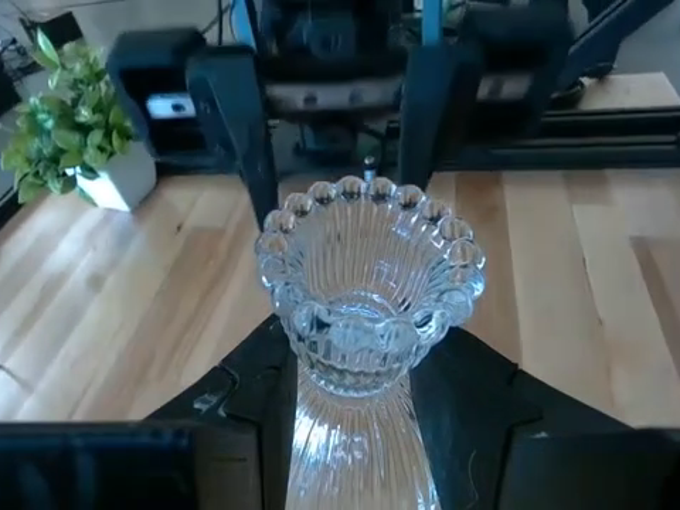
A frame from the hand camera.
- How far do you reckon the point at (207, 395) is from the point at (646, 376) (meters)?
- 0.322 meters
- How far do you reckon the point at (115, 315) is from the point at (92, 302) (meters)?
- 0.034 meters
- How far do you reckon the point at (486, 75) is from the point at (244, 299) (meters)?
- 0.266 meters
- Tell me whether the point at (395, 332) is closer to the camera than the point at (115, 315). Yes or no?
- Yes
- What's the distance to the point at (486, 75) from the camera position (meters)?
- 0.185 meters
